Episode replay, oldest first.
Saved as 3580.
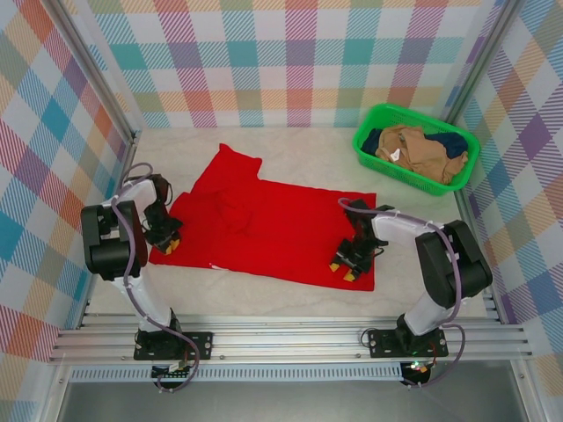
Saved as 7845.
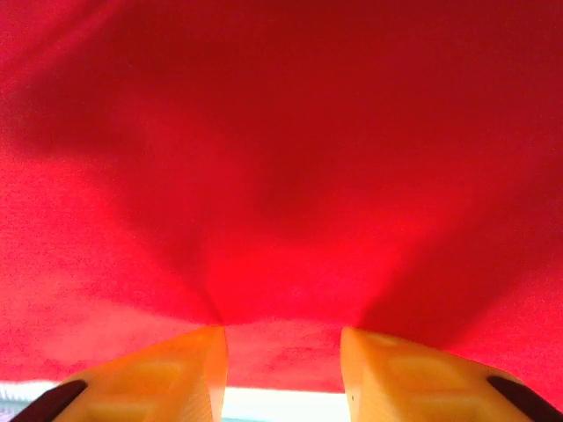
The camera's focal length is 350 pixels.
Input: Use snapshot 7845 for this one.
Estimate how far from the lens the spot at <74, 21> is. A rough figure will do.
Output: around 5cm
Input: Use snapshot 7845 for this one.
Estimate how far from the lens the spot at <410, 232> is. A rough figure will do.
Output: around 7cm
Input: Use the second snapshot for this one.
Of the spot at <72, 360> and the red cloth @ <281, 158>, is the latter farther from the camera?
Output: no
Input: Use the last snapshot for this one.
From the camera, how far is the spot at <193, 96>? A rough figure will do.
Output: around 6cm
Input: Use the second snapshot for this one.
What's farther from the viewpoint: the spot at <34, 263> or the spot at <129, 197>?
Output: the spot at <34, 263>
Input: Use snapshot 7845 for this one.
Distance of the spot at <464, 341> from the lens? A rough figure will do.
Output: around 9cm
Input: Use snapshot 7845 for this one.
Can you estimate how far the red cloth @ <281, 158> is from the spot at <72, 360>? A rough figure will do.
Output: around 13cm
